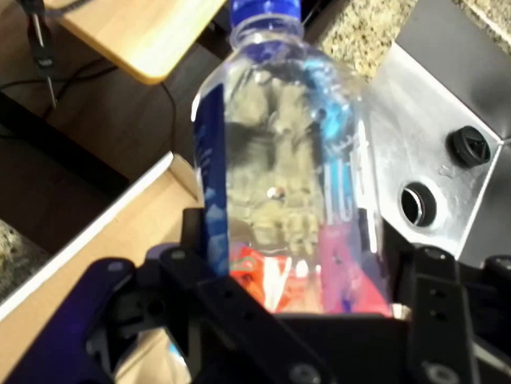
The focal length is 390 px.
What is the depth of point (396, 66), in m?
0.84
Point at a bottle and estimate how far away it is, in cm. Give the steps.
Position in the image: (284, 163)
Edge pixels: (196, 170), (369, 150)
Apparent span = √((369 − 196)² + (170 − 150)²) = 174 px
Physical span ≈ 6.4 cm
Distance = focal length × physical span / apparent span = 390 × 6.4 / 174 = 14.3 cm
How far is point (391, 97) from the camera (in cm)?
81.9
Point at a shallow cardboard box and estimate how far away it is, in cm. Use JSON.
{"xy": [137, 224], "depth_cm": 40.9}
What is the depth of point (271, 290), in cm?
12.8
